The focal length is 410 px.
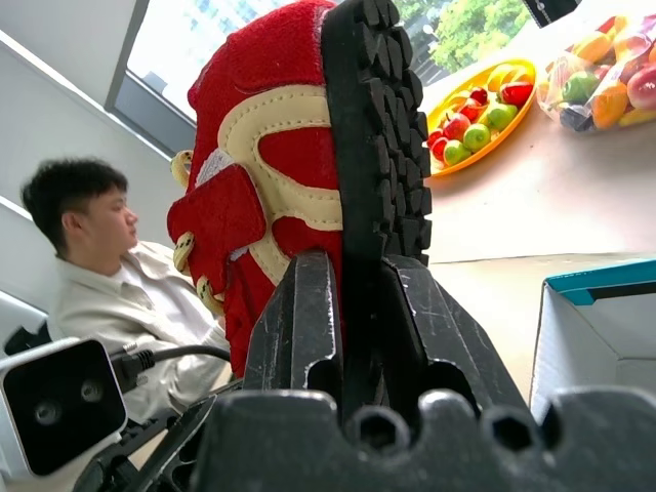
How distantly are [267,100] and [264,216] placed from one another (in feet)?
0.098

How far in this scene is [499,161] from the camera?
457mm

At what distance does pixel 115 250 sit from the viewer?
1.006m

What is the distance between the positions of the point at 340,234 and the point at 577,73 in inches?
14.84

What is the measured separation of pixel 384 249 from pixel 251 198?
38 mm

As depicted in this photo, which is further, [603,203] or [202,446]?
[603,203]

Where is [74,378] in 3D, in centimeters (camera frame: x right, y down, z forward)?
(-10.3, 5.5, 16.5)

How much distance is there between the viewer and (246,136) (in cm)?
10.6

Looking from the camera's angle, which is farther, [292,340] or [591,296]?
[591,296]

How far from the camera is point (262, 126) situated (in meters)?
0.103

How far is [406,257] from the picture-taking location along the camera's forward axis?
94 mm

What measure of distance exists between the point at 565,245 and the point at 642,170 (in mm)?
79

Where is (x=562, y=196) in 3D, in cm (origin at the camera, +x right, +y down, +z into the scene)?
(21.1, -4.4, 35.6)

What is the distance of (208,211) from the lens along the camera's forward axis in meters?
0.123

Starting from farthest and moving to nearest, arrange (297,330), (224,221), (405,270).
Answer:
(224,221) → (405,270) → (297,330)

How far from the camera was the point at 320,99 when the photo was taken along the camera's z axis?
0.306ft

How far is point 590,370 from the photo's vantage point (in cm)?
23.3

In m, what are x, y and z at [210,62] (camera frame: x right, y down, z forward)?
(-0.031, -0.051, 0.111)

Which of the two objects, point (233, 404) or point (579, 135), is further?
point (579, 135)

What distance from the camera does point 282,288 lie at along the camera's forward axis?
0.260 feet

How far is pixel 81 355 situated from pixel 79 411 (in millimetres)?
23

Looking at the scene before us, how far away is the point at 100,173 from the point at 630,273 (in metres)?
0.992

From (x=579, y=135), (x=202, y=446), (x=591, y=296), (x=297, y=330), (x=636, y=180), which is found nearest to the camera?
(x=202, y=446)
